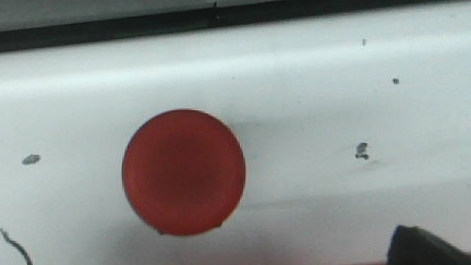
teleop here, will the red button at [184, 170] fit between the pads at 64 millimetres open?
Yes
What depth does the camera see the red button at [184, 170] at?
Roughly 16.3 centimetres.
